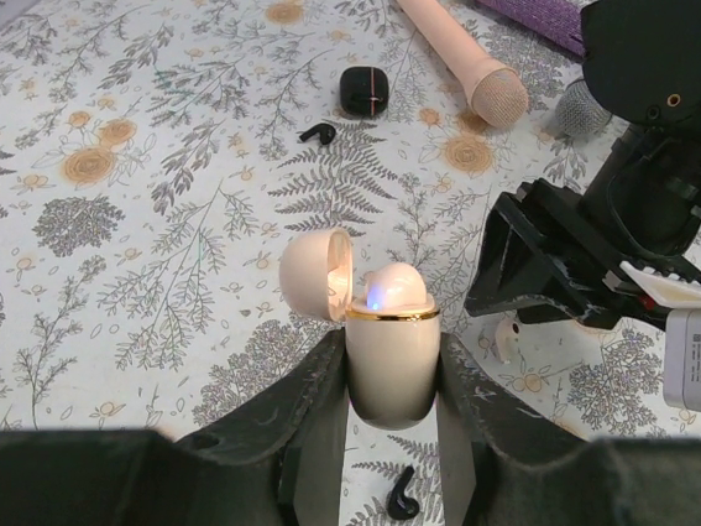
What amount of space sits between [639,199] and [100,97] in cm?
45.5

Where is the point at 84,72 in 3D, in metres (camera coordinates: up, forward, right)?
(0.176, 0.517, -0.244)

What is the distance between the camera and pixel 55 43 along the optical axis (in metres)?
0.54

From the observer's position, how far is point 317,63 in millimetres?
526

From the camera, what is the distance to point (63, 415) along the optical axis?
337mm

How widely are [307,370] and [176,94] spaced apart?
1.477ft

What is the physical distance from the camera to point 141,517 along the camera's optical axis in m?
0.04

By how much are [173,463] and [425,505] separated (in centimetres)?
29.5

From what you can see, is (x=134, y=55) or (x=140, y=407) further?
(x=134, y=55)

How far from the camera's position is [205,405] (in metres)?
0.34

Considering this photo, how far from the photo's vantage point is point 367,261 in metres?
0.40

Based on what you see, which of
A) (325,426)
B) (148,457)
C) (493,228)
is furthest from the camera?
(493,228)

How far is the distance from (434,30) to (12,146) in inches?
15.22

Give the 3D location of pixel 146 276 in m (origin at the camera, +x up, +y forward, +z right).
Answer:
(-0.010, 0.392, -0.144)

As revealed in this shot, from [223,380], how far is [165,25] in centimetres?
39.3

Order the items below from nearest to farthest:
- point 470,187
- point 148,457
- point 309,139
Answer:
point 148,457 → point 470,187 → point 309,139

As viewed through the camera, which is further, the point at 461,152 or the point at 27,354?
the point at 461,152

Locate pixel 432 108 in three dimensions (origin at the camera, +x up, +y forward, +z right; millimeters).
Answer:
(144, 493, 77)

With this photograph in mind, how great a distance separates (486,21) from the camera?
571mm

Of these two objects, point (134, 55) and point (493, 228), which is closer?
point (493, 228)

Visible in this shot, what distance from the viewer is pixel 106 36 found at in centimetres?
54.8

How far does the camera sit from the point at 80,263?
15.69 inches

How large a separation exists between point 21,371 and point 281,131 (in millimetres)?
265
